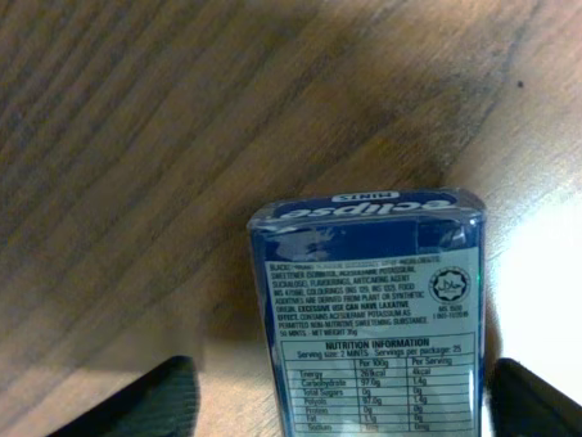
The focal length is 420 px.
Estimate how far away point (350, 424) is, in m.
0.08
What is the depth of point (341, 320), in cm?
7.0
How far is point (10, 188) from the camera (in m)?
0.09
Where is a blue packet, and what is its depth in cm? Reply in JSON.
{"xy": [369, 256], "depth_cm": 6.6}
